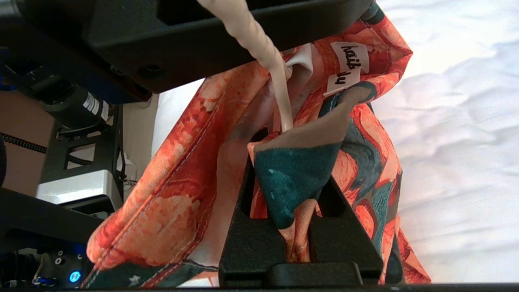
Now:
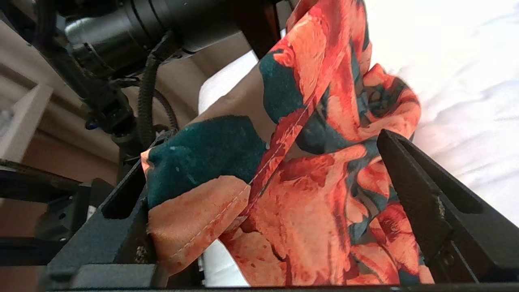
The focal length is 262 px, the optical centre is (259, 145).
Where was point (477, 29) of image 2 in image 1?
[506, 49]
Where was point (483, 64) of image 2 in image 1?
[503, 97]
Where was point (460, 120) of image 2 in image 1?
[463, 163]
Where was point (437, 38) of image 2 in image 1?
[455, 50]
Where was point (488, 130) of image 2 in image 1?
[494, 184]
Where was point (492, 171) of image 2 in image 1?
[489, 238]
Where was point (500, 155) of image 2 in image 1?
[503, 219]
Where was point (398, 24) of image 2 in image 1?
[412, 21]
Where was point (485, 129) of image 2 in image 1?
[491, 182]
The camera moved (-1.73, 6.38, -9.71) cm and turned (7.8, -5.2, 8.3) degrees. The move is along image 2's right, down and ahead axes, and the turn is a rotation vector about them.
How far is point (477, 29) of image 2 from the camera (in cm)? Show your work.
In image 1: (506, 49)
Lens distortion: small
Corrected for the turn = (506, 49) rotated by (-7.8, 5.2, -8.3) degrees = (525, 44)
Parallax in x = 525 - 477 = 48 px
Pixels from centre = 525 - 259 = 266 px
Depth = (focal length * move right - pixels from centre * move ahead) / parallax = (262 * (-1.73) - 266 * (-9.71)) / 48 = (-453.26 - (-2582.86)) / 48 = 2129.6 / 48 = 44.4 cm
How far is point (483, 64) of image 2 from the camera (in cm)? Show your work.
In image 1: (503, 97)
Lens distortion: small
Corrected for the turn = (503, 97) rotated by (-7.8, 5.2, -8.3) degrees = (536, 92)
Parallax in x = 536 - 483 = 53 px
Pixels from centre = 536 - 259 = 277 px
Depth = (focal length * move right - pixels from centre * move ahead) / parallax = (262 * (-1.73) - 277 * (-9.71)) / 53 = (-453.26 - (-2689.67)) / 53 = 2236.41 / 53 = 42.2 cm
